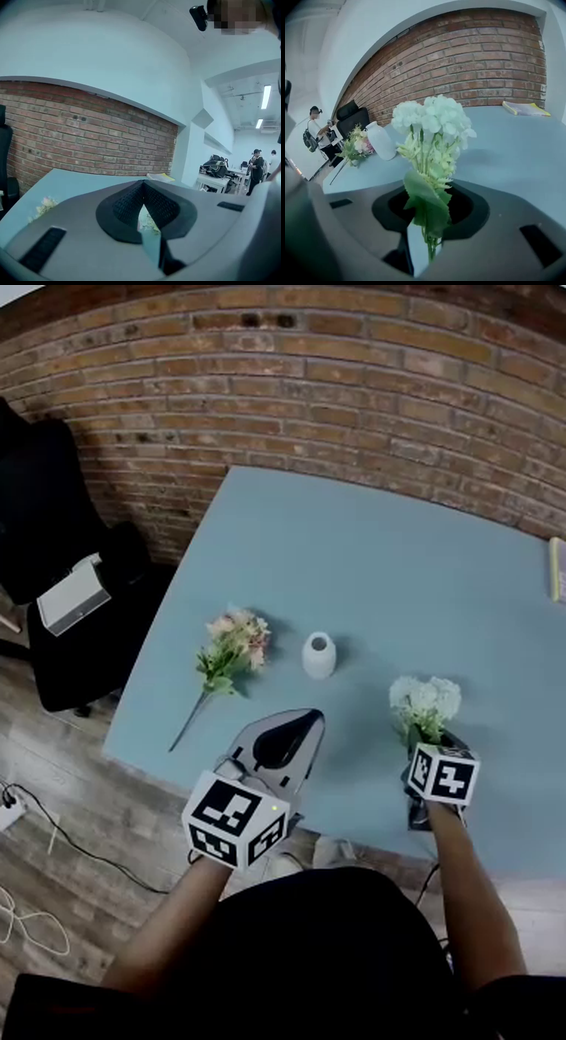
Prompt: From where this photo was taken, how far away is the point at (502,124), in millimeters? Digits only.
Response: 241

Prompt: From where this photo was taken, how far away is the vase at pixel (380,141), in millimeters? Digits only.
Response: 235

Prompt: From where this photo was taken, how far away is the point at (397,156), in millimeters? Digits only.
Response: 273

